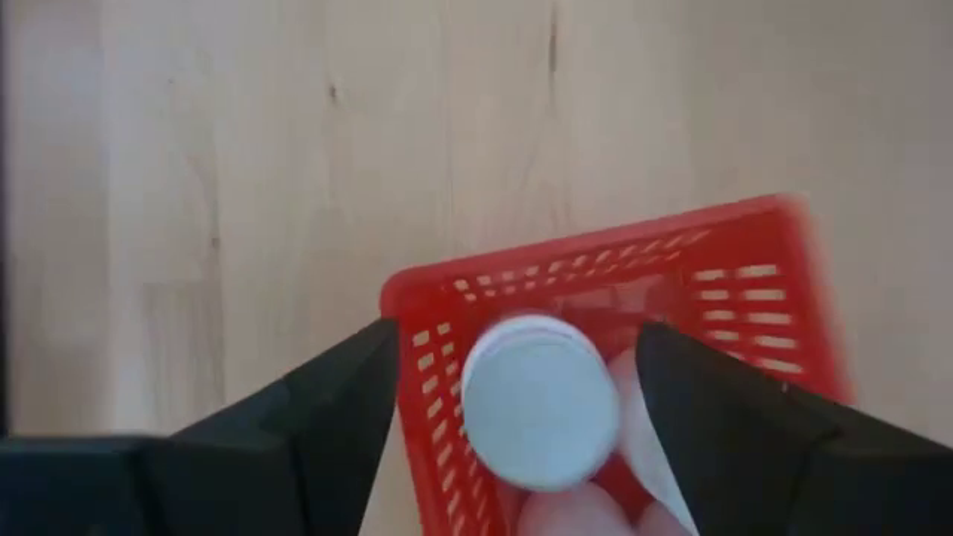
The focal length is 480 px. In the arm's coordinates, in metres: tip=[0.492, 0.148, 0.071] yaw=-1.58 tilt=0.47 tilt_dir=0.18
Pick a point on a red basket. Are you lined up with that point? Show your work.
Red basket: at (706, 268)
Going straight down, the gripper lands at: (520, 351)
Offset right in the picture ≈ 0.062 m
Offset up in the picture ≈ 0.025 m
Picture right, in the arm's axes = (cos(yaw), sin(yaw)) = (cos(-1.58), sin(-1.58)) = (-0.009, -1.000)
Picture up, in the arm's axes = (-sin(yaw), cos(yaw)) = (1.000, -0.009)
Move = offset right · picture right + offset up · picture up = 0.062 · (-0.009, -1.000) + 0.025 · (1.000, -0.009) = (0.024, -0.062) m
New position = tip + move = (0.492, 0.148) + (0.024, -0.062) = (0.516, 0.086) m
Distance to move = √(0.024² + (-0.062)²) = 0.066 m
Lined up (within 0.02 m)? 0.066 ≥ 0.02, so no
